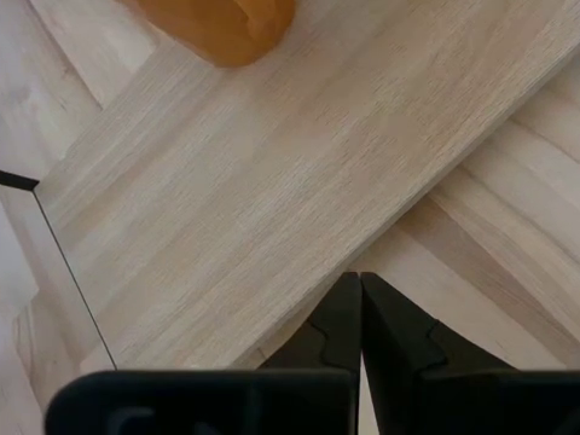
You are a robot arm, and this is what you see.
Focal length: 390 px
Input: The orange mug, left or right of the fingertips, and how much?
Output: 6.1 centimeters to the left
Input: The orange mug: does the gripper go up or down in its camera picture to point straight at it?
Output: up
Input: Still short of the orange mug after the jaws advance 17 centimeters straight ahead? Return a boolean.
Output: false
